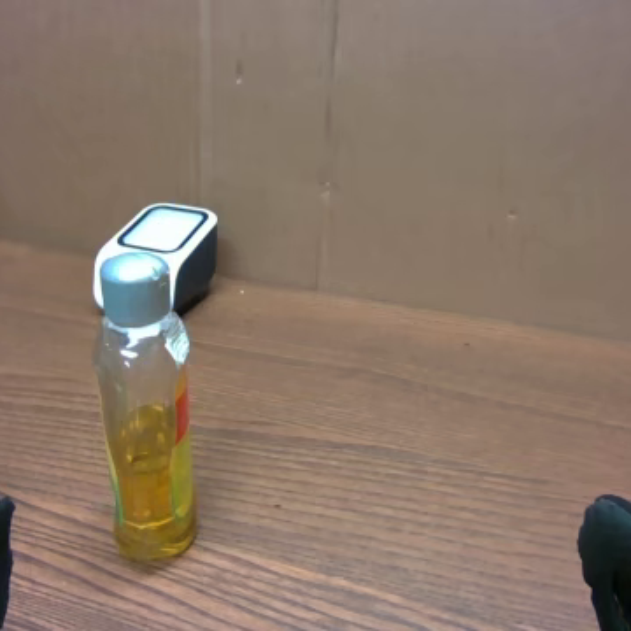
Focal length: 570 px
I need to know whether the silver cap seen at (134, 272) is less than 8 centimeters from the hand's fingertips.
no
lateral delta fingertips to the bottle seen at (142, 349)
left 7.9 centimeters
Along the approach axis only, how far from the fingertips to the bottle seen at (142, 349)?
about 16.0 centimeters
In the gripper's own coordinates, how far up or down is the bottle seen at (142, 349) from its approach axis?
down 5.4 centimeters
